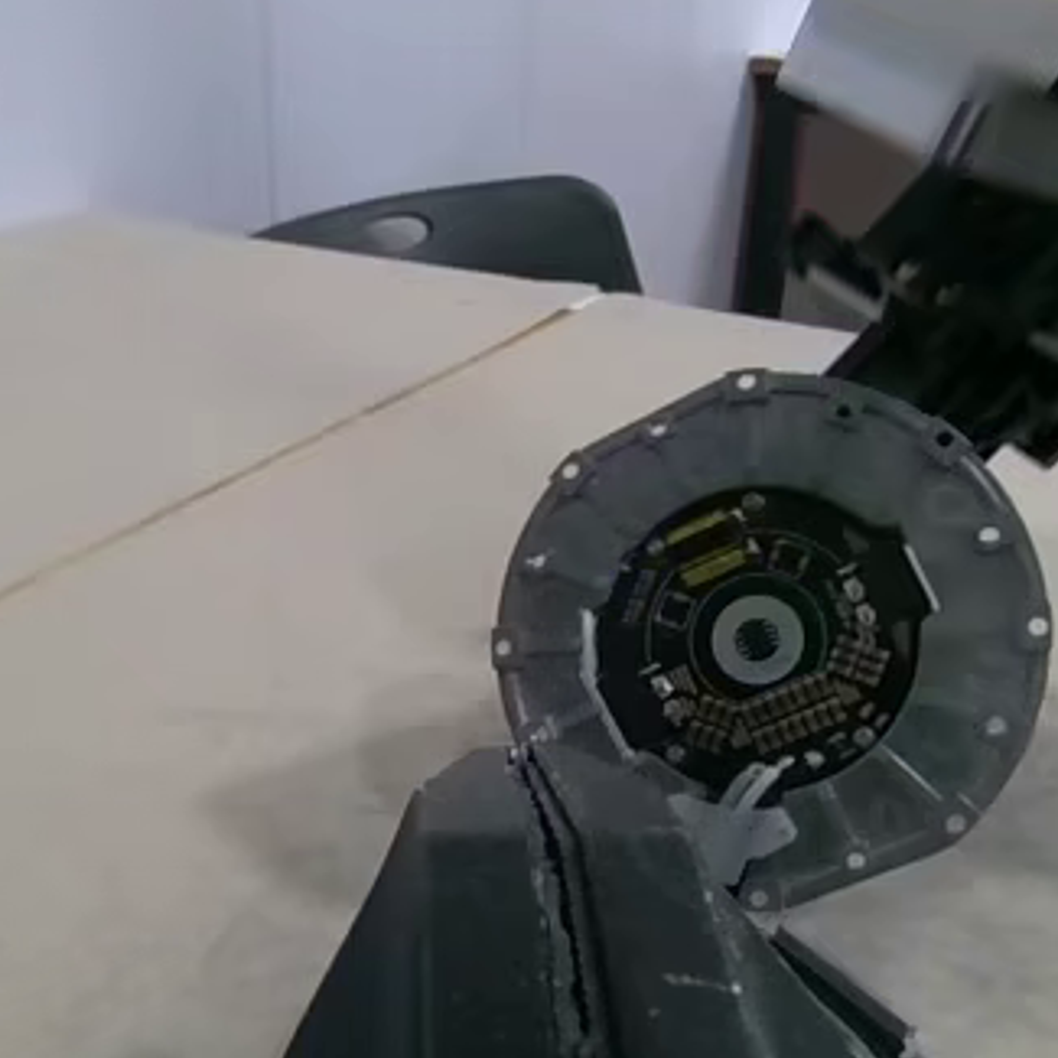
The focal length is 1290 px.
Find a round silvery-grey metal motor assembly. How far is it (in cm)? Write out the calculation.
Pixel: (773, 594)
Endpoints: (569, 460), (1004, 780)
Apparent size = √((1004 − 569)² + (780 − 460)²) = 540 px
Physical size ≈ 8.2 cm
Distance from the camera = focal length × physical size ÷ apparent size = 1290 × 8.2 ÷ 540 = 19.6 cm
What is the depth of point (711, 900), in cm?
7.2
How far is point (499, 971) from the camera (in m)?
0.066
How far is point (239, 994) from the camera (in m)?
0.232
